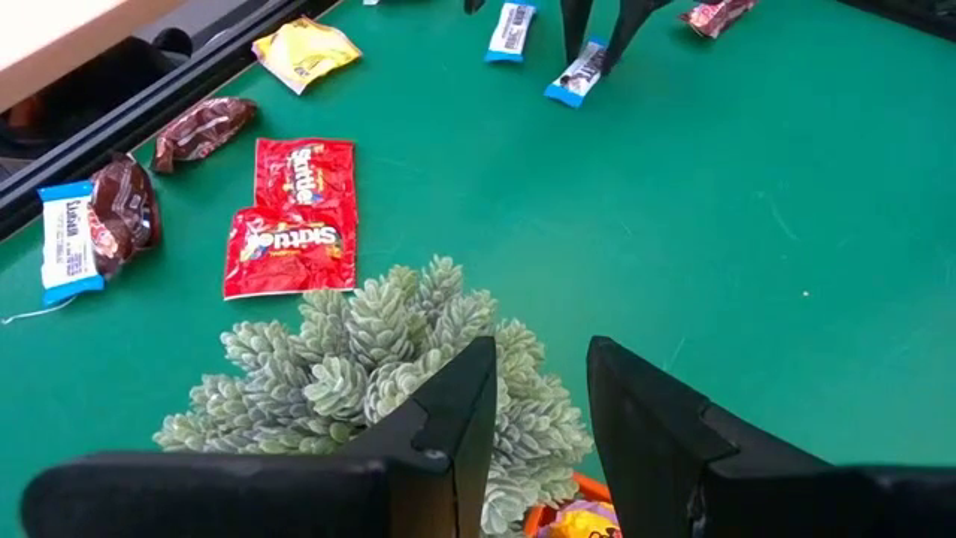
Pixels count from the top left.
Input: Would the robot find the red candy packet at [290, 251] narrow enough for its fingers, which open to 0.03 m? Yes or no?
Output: No.
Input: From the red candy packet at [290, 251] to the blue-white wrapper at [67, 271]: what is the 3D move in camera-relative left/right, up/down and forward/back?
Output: Left by 0.139 m, down by 0.013 m, back by 0.012 m.
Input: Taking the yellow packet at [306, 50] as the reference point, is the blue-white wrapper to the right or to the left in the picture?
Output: Left.
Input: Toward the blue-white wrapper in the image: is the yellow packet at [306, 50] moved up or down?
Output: Down.
